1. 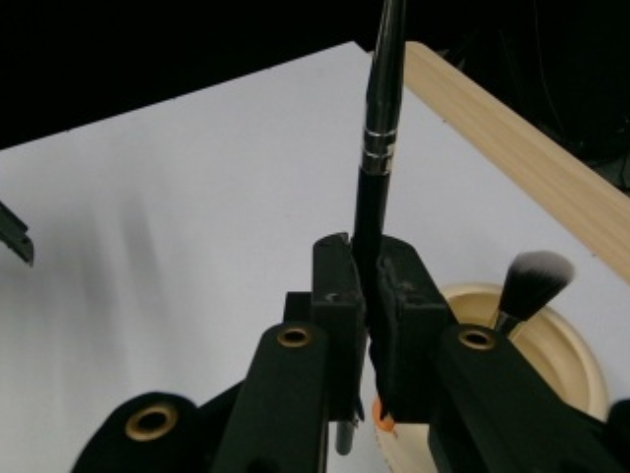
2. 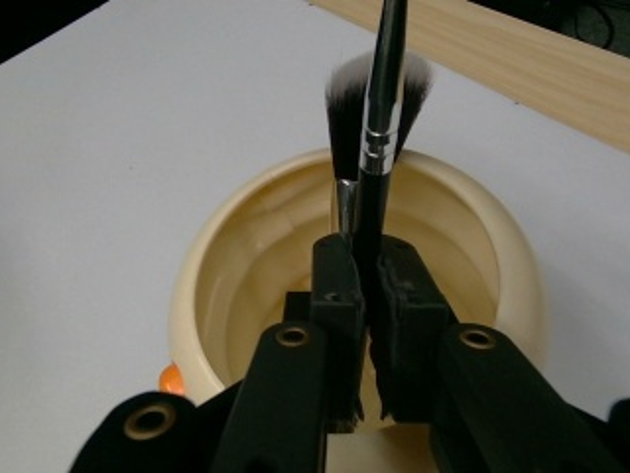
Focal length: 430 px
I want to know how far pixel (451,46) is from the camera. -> 33.2 centimetres
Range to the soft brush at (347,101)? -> 8.9 centimetres
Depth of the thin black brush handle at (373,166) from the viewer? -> 8.2 centimetres
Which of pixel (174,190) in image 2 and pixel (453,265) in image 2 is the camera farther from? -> Pixel (174,190) in image 2
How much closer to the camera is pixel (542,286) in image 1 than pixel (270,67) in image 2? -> 13.2 centimetres
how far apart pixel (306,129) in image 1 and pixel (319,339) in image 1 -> 41.5 centimetres
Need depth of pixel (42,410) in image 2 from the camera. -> 21.4 centimetres
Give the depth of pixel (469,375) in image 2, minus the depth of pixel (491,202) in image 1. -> -32.1 centimetres
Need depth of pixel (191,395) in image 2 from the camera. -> 10.3 centimetres
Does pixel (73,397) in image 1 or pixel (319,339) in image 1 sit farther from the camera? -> Pixel (73,397) in image 1
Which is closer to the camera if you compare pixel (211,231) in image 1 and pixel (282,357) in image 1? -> Pixel (282,357) in image 1
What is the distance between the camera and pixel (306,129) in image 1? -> 46.3 centimetres
